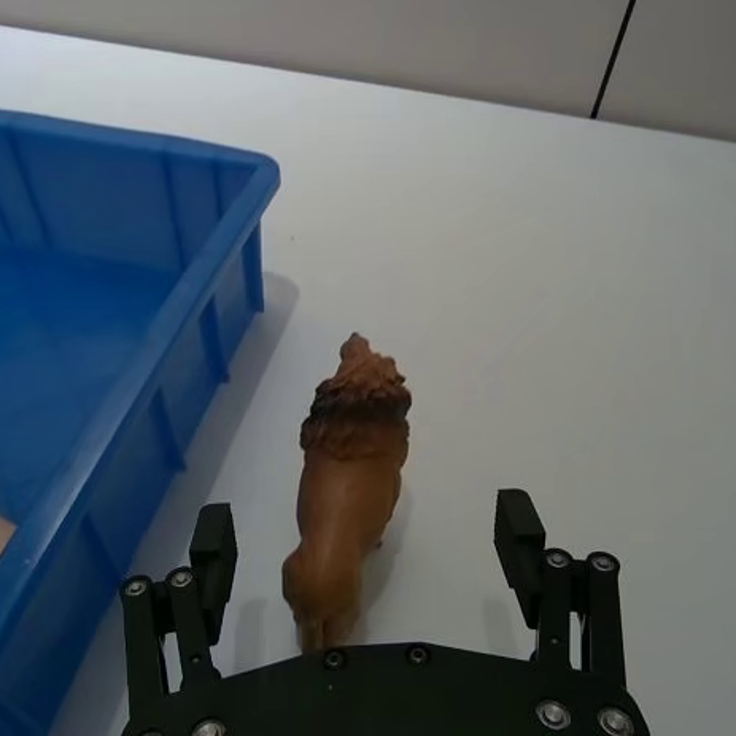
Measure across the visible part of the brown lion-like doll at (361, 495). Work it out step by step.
Real size ≈ 3.0 cm
Opposite edges: (299, 488), (397, 500)
Size in pixels = √((397 − 299)² + (500 − 488)²) = 99 px
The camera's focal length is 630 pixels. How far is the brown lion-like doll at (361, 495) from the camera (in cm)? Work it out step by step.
Distance from the camera = focal length × real size / size in pixels = 630 × 3.0 / 99 = 19.1 cm
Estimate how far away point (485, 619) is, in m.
0.210
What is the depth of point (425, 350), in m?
0.295
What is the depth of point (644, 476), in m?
0.252
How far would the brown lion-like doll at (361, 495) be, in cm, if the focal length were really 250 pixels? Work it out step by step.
Distance from the camera = focal length × real size / size in pixels = 250 × 3.0 / 99 = 7.6 cm
